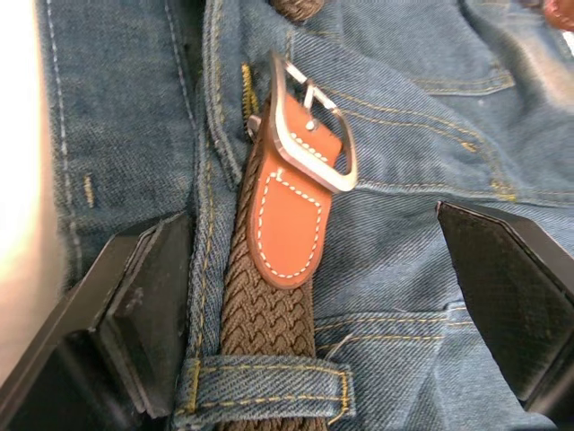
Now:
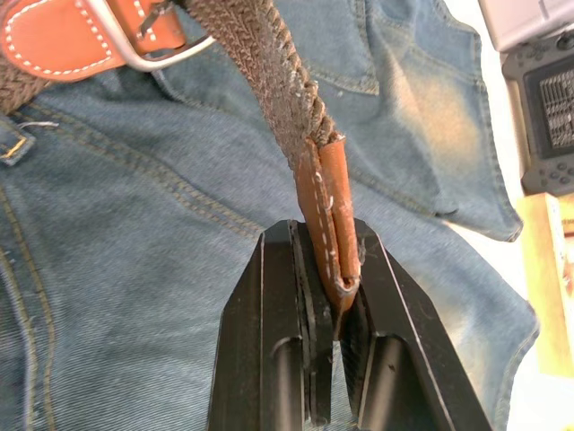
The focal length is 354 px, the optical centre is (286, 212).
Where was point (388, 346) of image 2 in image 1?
on the gripper
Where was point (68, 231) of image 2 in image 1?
out of view
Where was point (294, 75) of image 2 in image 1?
moved
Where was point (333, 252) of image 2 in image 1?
moved
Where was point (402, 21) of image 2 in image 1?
out of view
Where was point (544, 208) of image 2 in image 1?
out of view
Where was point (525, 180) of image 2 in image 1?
out of view
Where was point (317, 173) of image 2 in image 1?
moved
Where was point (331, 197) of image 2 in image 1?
moved
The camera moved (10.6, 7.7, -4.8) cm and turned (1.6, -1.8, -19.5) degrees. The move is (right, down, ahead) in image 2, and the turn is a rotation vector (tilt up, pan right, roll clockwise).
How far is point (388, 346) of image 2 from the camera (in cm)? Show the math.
In image 1: it moves with the camera, so can't triangulate
Estimated depth ≈ 5.9 cm
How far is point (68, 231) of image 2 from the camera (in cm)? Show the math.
In image 1: out of view, so can't triangulate
Estimated depth ≈ 14.5 cm
